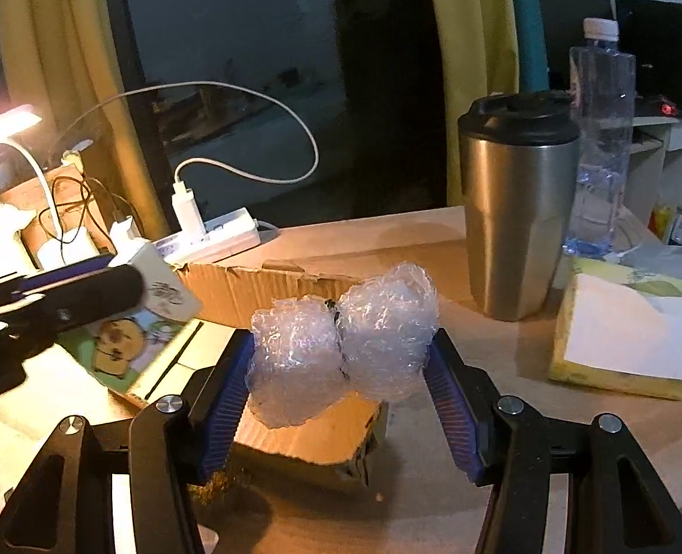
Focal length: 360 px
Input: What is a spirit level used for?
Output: It is used to check whether a surface is perfectly horizontal or vertical.
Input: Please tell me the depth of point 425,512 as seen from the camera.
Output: 17.0cm
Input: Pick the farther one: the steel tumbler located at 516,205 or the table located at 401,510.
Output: the steel tumbler
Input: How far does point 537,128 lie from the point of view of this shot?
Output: 17.5cm
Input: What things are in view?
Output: Gripper, bubble-wrapped item, cardboard box, tumbler, bottle, power strip, cable, lamp, curtains
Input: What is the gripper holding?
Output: It is holding something wrapped in clear bubble wrap.
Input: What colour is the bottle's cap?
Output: The bottle's cap is white.
